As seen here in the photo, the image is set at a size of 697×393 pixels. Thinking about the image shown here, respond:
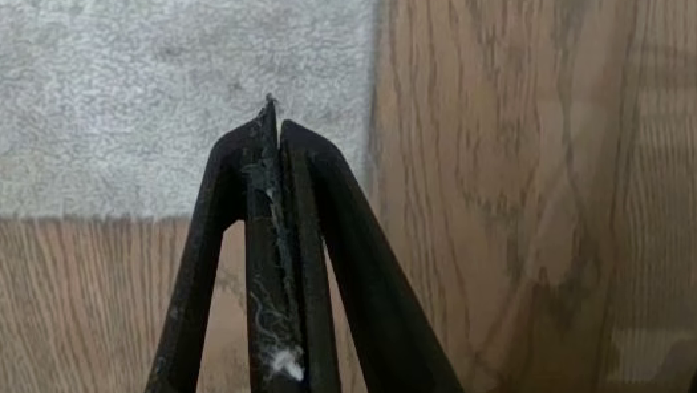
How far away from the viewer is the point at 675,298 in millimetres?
569

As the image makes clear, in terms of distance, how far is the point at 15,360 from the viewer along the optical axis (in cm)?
52.7

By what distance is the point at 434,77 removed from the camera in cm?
48.4

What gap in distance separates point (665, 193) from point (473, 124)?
12.4 centimetres

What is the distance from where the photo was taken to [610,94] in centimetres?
50.3

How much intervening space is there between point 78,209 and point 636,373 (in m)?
0.37

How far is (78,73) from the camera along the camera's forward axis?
438mm

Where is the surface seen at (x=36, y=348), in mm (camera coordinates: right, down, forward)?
(-200, 97, 525)

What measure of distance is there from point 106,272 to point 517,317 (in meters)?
0.26

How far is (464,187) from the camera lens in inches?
20.32

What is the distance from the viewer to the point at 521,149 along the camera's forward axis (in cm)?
51.1

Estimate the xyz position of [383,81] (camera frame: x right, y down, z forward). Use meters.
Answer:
(0.016, -0.063, 0.481)

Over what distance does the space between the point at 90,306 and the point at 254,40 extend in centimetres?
20.1

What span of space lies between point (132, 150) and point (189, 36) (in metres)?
0.07

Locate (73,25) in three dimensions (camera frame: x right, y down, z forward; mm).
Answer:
(-143, -89, 429)

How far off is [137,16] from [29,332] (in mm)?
221

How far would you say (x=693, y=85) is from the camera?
19.97 inches

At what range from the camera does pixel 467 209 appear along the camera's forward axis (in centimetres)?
52.3
